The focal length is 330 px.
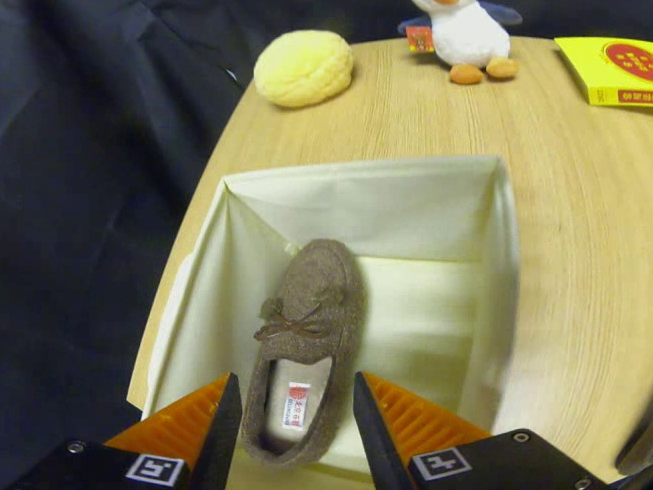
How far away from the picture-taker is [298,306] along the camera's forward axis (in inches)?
10.69

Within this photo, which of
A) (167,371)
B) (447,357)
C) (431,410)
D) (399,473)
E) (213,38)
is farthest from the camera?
(213,38)

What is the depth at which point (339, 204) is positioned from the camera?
22.7 cm

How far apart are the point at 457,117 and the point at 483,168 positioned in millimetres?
285

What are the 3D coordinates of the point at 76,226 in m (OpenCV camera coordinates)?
(-0.579, -0.052, 0.604)

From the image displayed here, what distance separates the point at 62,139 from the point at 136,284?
18.69 inches

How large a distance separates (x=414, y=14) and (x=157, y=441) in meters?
0.805

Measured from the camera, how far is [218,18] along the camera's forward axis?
635 mm

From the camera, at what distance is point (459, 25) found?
326mm

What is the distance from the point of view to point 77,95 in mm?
546

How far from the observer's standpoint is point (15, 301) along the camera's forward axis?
45.6 cm

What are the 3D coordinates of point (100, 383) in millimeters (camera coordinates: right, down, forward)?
(-562, 409, 616)

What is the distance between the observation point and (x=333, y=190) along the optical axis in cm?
21.0

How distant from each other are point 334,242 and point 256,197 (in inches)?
3.32

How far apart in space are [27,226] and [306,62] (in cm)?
67.7

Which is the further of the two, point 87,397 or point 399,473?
point 87,397

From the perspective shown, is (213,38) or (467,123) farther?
(213,38)

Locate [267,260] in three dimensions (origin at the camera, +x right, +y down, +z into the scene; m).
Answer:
(-0.051, 0.015, 0.279)

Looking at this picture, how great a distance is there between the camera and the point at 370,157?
41.7cm

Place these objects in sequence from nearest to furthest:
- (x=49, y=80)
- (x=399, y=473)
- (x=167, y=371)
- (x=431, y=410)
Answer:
(x=399, y=473) → (x=431, y=410) → (x=167, y=371) → (x=49, y=80)

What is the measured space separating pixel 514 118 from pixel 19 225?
3.028ft

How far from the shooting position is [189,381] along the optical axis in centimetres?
19.5

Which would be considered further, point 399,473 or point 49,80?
point 49,80
